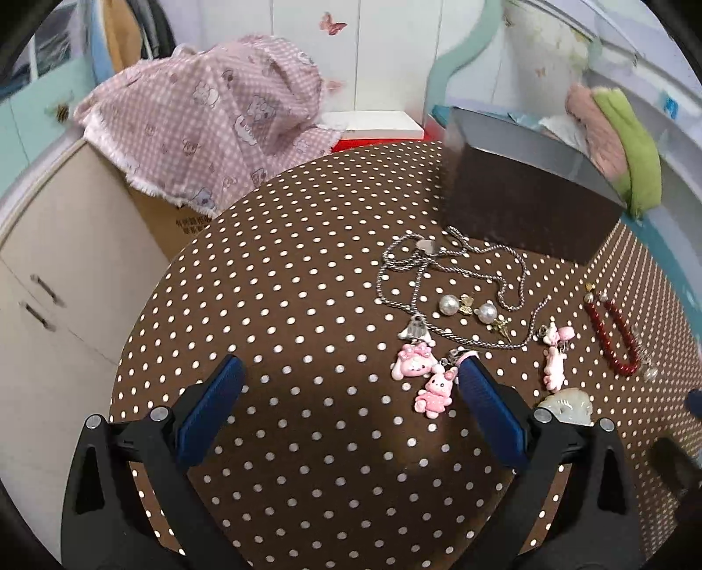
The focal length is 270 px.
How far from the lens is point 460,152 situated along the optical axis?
0.142 metres

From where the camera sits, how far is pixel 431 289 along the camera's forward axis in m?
0.153

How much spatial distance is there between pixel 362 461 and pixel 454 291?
0.106 metres

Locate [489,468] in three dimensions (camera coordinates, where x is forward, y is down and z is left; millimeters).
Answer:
(91, 87, -65)

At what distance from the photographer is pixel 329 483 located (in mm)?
91

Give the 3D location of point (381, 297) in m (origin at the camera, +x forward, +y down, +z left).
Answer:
(0.148, 0.009, -0.016)

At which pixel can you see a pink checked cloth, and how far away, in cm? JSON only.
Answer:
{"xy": [210, 114], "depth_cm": 48.3}

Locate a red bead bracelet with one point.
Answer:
(614,338)

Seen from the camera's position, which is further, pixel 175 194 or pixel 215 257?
pixel 175 194

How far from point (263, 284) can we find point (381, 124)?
1.183 meters

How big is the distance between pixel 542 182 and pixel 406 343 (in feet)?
0.428

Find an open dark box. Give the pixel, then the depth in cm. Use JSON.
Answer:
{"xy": [526, 197], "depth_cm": 14.1}

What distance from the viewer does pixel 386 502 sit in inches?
3.37

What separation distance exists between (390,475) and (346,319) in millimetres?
82

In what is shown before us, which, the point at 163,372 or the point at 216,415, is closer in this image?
the point at 216,415

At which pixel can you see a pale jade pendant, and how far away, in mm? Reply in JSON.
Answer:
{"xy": [566, 406], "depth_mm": 98}

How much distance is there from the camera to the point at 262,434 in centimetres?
10.4

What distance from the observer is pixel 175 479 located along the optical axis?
0.130 feet

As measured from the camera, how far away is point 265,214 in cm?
19.5

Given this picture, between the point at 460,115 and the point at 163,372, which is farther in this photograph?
the point at 460,115

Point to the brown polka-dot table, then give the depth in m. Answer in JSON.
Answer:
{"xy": [285, 285], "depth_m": 0.154}

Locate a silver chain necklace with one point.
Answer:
[426,247]

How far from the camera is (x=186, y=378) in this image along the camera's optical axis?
0.382ft
